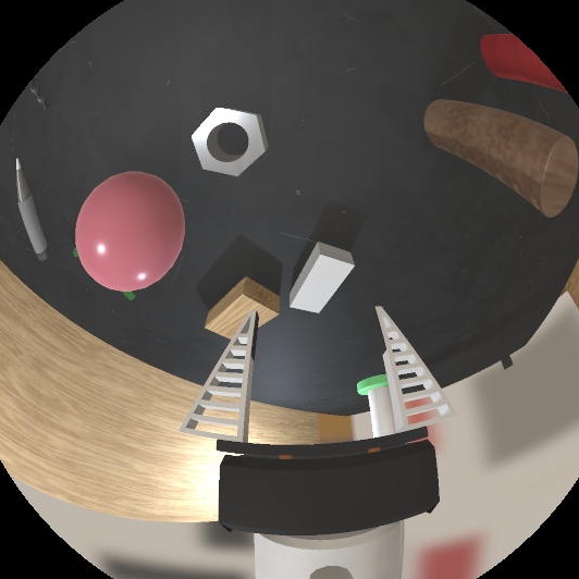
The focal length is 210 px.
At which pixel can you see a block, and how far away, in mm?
(320, 278), 147 mm

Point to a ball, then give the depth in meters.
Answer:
[130, 231], 0.068 meters

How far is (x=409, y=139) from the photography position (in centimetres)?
8.4

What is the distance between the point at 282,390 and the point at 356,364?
0.614 feet

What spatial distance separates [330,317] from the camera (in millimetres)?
209

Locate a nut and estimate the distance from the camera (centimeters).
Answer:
(216, 154), 8.6 centimeters

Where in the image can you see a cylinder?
(471, 148)

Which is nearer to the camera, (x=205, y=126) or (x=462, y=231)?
(x=205, y=126)

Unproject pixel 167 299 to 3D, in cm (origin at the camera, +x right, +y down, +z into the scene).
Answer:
(-12.4, 1.0, 18.8)

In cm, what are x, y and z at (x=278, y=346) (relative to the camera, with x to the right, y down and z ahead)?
(-1.4, 7.1, 25.7)

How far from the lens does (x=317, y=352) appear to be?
27.0cm

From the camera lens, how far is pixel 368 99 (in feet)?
0.233

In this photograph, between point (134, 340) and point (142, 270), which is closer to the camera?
point (142, 270)

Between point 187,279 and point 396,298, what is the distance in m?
0.195

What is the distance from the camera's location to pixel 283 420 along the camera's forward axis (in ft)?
2.445

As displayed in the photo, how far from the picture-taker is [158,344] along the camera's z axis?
0.873 feet

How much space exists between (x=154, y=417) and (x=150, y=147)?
1.931 feet

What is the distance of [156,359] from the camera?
1.033ft

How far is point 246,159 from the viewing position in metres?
0.085

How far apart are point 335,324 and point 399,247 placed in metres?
0.110

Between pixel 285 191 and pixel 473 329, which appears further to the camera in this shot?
pixel 473 329
